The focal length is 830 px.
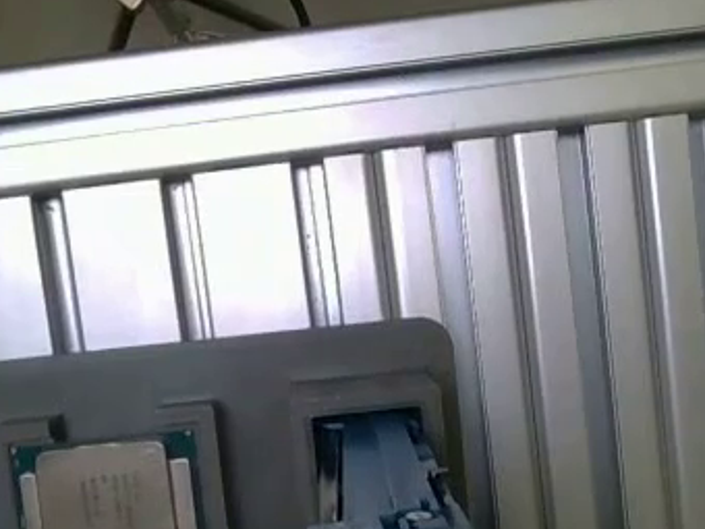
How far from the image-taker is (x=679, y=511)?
0.247 meters

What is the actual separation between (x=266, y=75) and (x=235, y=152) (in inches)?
0.97

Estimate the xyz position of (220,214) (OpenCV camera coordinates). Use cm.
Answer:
(-3.9, -1.5, 24.7)

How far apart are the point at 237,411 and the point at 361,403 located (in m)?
0.048

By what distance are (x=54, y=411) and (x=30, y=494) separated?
0.081 ft

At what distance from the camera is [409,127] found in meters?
0.250

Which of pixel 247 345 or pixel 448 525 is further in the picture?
pixel 247 345

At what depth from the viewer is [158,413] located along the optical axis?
0.766 ft

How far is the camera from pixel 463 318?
0.248 metres

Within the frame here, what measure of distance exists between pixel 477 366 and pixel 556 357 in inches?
0.94

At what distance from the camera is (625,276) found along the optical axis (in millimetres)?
250

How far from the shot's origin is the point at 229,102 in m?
0.250

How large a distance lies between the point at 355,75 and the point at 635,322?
0.112 metres

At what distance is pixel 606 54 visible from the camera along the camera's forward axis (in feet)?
0.836

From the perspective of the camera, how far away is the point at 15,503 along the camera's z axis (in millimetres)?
227

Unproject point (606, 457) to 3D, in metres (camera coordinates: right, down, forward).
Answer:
(0.078, 0.059, 0.248)

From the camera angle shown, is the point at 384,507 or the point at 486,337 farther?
the point at 486,337

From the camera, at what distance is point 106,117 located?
9.76 inches

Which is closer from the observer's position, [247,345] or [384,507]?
[384,507]

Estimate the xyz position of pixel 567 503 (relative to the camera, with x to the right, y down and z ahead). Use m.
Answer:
(0.065, 0.073, 0.246)

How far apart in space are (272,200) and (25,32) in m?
0.906
